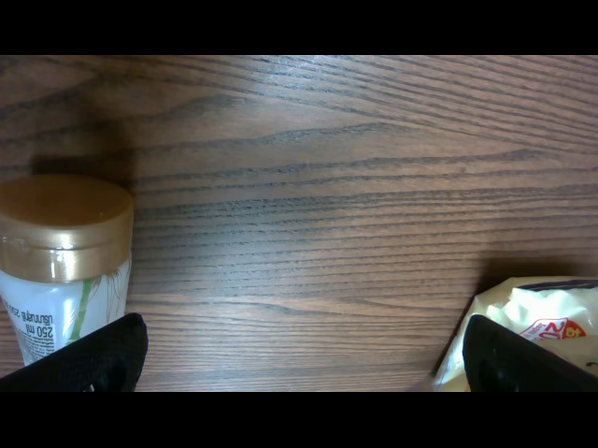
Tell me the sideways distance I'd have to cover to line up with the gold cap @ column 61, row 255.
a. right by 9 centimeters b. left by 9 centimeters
b. left by 9 centimeters
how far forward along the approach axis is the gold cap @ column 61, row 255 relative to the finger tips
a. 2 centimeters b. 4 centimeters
a. 2 centimeters
